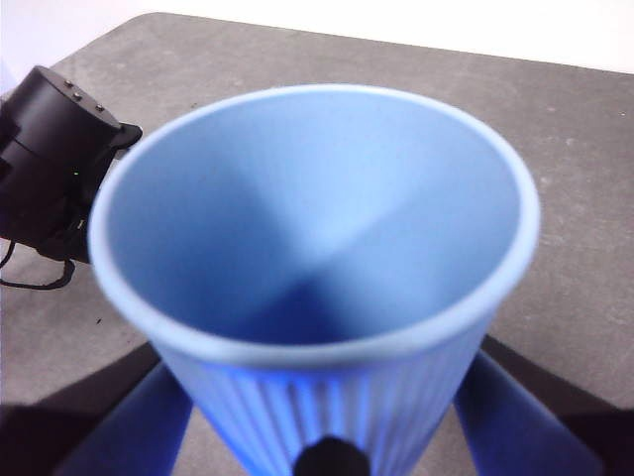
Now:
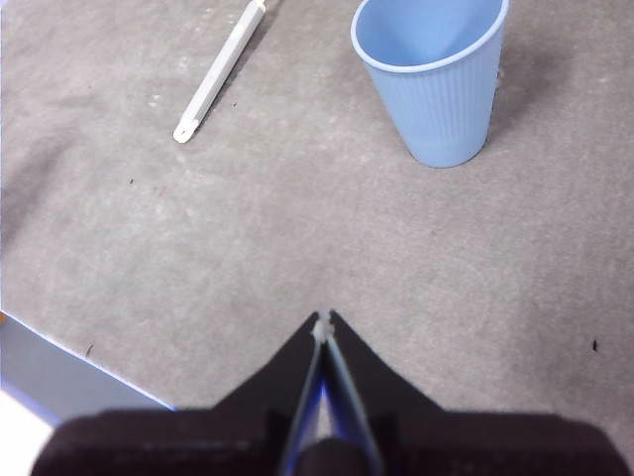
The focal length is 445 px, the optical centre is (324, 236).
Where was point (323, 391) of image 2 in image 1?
on the gripper
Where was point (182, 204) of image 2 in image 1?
hidden
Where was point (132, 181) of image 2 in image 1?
[100, 321]
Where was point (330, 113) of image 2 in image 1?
hidden
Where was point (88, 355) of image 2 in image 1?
out of view
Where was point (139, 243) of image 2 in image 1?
hidden
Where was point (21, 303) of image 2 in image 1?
out of view
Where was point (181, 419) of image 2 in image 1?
on the gripper
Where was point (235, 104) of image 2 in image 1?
hidden
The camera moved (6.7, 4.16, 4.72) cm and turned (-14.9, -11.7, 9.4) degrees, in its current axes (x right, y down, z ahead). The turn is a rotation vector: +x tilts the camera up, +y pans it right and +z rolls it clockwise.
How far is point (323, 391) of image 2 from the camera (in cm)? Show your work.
In image 1: it moves with the camera, so can't triangulate
Estimated depth ≈ 12.3 cm
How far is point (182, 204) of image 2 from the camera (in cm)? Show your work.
In image 1: hidden, so can't triangulate
Estimated depth ≈ 39.1 cm
